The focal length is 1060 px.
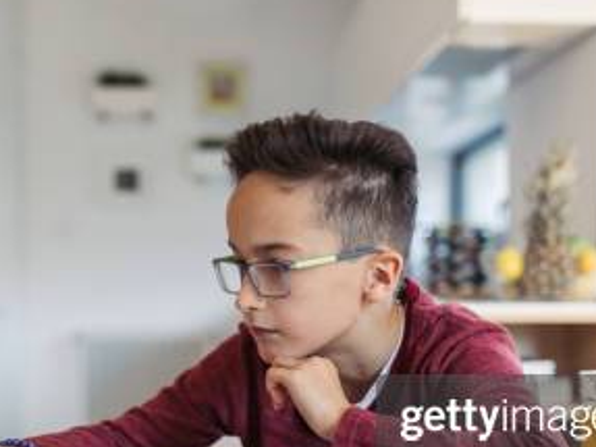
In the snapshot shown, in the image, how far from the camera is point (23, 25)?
18.4 ft

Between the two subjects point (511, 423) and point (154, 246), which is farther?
point (154, 246)

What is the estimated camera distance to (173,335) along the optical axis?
18.4ft

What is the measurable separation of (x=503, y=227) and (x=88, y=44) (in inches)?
98.6

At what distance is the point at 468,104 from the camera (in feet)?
14.6

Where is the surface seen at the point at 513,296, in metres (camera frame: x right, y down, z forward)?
(0.60, 0.20, 2.97)

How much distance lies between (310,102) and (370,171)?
4403 mm

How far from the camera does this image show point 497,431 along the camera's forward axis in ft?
3.61

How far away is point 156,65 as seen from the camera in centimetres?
568

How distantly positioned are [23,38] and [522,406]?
4921 mm

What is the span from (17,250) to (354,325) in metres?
4.36

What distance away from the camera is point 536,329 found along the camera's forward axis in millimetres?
3047

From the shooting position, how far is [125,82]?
5.58 m

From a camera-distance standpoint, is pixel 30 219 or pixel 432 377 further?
pixel 30 219

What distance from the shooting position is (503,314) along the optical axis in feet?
8.62

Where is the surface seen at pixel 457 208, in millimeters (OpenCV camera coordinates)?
(904, -79, 6066)

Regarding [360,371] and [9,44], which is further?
[9,44]

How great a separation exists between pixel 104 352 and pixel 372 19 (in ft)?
7.56

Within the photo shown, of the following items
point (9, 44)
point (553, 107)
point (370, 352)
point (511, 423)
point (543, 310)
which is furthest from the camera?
point (9, 44)

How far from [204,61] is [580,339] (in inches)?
130

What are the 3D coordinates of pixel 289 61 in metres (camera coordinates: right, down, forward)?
(-0.05, -0.86, 5.73)

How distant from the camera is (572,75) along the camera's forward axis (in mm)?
3287

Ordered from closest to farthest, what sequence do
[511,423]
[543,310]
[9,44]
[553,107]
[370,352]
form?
[511,423] < [370,352] < [543,310] < [553,107] < [9,44]
